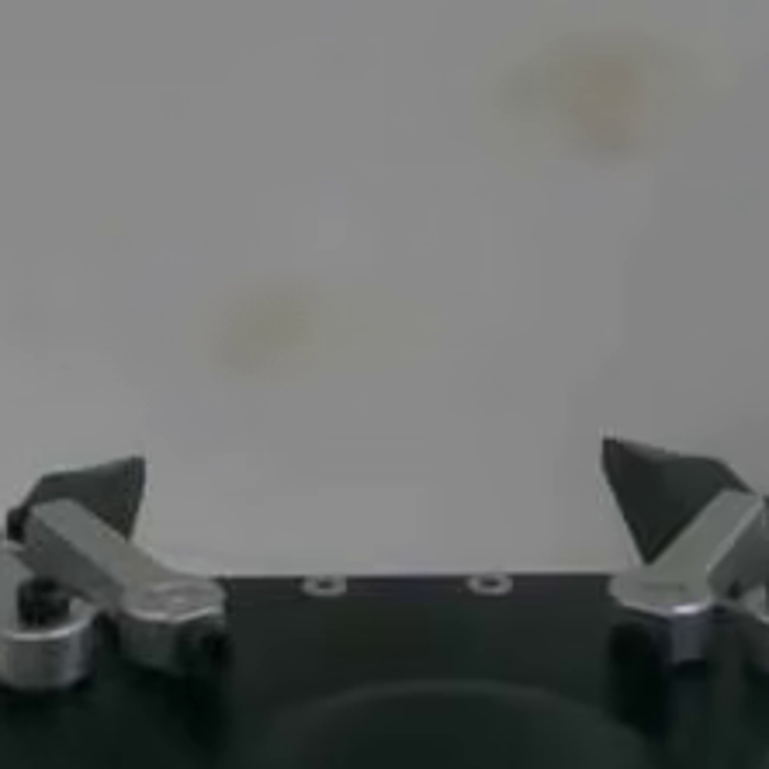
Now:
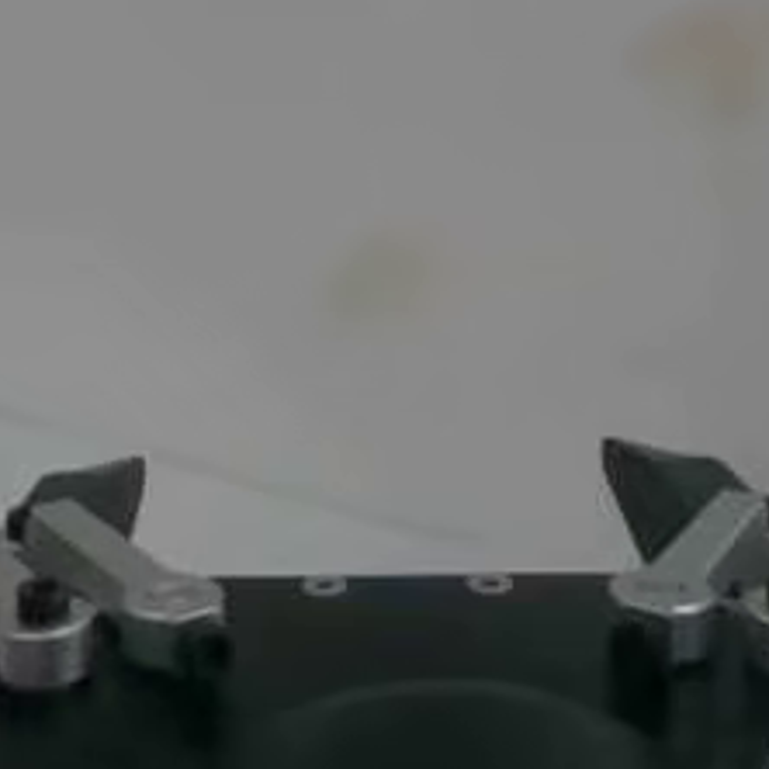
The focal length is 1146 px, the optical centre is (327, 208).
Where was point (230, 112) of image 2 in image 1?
[109, 166]
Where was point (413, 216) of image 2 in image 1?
[299, 263]
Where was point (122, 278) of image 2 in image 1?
[6, 338]
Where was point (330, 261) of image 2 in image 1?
[217, 311]
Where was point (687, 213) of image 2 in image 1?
[571, 248]
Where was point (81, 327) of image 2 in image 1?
out of view
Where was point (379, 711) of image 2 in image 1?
on the gripper
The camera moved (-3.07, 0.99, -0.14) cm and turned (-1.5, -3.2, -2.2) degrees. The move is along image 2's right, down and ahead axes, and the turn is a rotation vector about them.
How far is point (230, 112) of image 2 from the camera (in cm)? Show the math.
In image 1: (109, 166)
Lens distortion: small
Without the rotation = (109, 166) rotated by (1.5, 3.2, 2.2) degrees = (177, 129)
Parallax in x = 177 - 230 = -53 px
Pixels from centre = 177 - 327 = -150 px
Depth = (focal length · move right - pixels from centre · move ahead) / parallax = (1146 · (-3.07) - (-150) · (-0.14)) / (-53) = (-3518.22 - 21) / (-53) = -3539.22 / (-53) = 66.8 cm
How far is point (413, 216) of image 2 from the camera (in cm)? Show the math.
In image 1: (299, 263)
Lens distortion: small
Without the rotation = (299, 263) rotated by (1.5, 3.2, 2.2) degrees = (361, 233)
Parallax in x = 361 - 413 = -52 px
Pixels from centre = 361 - 327 = 34 px
Depth = (focal length · move right - pixels from centre · move ahead) / parallax = (1146 · (-3.07) - 34 · (-0.14)) / (-52) = (-3518.22 - (-4.76)) / (-52) = -3513.46 / (-52) = 67.6 cm
